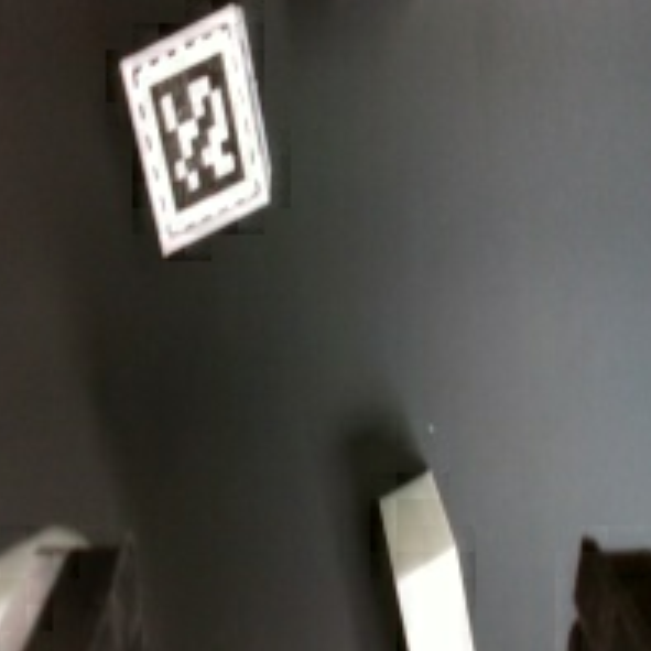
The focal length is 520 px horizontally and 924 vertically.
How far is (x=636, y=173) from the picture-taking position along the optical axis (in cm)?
18.4

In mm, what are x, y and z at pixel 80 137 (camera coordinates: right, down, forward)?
(-78, -34, 167)

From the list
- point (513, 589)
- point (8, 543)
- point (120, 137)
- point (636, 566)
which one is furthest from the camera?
point (513, 589)

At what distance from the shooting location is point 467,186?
0.180m

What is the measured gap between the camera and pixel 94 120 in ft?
0.545

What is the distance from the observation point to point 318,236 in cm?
17.9

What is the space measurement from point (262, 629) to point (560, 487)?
0.391 ft

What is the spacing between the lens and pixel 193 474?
0.625 ft

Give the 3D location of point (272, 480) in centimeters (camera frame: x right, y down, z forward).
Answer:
(-2.0, 3.2, 19.4)

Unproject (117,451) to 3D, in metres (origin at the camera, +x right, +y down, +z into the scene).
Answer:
(-0.074, 0.025, 0.186)

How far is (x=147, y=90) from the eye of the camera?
0.137 m

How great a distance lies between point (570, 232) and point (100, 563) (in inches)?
6.53

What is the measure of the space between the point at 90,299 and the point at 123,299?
11 millimetres

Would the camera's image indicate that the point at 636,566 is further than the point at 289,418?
No

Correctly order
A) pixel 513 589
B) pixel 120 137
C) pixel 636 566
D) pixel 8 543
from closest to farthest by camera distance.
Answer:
pixel 636 566, pixel 120 137, pixel 8 543, pixel 513 589

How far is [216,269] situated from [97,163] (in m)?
0.042

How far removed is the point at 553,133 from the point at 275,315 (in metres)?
0.102

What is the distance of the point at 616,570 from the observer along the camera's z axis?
0.253 ft

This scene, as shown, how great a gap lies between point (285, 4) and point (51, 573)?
4.74 inches

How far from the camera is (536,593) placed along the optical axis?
211 mm

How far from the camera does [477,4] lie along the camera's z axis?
0.555ft

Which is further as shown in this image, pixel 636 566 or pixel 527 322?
pixel 527 322

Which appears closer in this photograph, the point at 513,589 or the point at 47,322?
the point at 47,322
